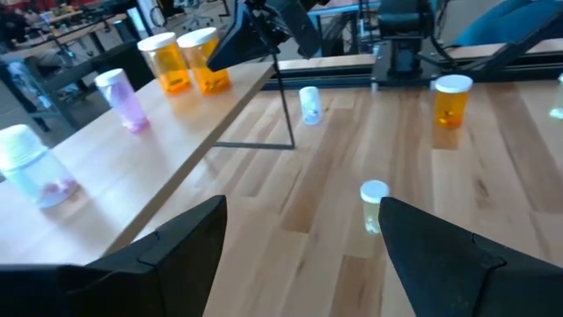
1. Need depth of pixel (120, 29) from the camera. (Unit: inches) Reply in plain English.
The camera is separated from pixel (120, 29) by 138.7 inches.
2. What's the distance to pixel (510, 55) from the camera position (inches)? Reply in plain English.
Pixel (510, 55) has a depth from the camera of 18.4 inches.
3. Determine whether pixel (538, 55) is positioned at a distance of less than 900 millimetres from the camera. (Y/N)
Y
